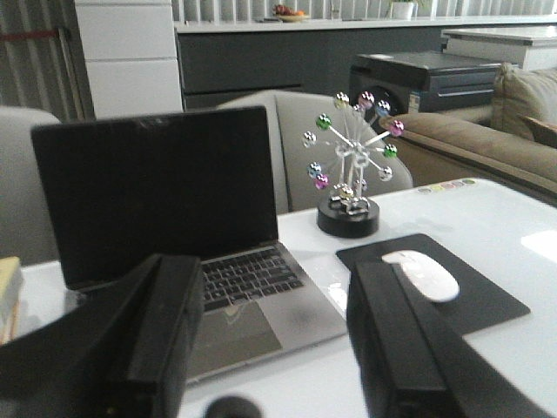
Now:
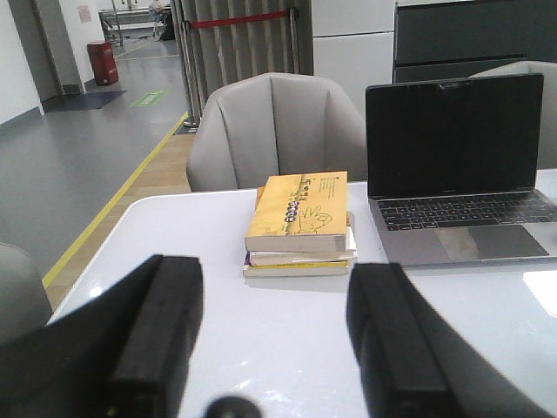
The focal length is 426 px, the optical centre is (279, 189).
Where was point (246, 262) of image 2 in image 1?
out of view
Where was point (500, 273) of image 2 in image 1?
[218, 391]
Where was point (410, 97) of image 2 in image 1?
[101, 140]
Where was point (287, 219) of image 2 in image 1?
out of view
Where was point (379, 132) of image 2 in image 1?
[63, 193]
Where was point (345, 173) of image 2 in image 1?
[12, 259]
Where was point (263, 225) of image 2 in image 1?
out of view
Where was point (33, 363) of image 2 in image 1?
on the gripper
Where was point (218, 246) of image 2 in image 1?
out of view
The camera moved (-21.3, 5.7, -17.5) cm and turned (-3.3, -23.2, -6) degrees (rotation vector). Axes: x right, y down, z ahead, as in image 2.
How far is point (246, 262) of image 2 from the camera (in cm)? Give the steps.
In image 1: out of view, so can't triangulate
Depth ~ 63.7 cm
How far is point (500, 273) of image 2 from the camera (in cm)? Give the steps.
In image 1: (218, 391)
Lens distortion: small
With the camera's turn undone = (218, 391) rotated by (3.3, 23.2, 6) degrees = (373, 366)
Parallax in x = 373 - 500 = -127 px
Pixels from centre = 373 - 279 = 94 px
Depth = (focal length * move right - pixels from centre * move ahead) / parallax = (426 * (-21.3) - 94 * (-17.5)) / (-127) = (-9073.8 - (-1645)) / (-127) = -7428.8 / (-127) = 58.5 cm
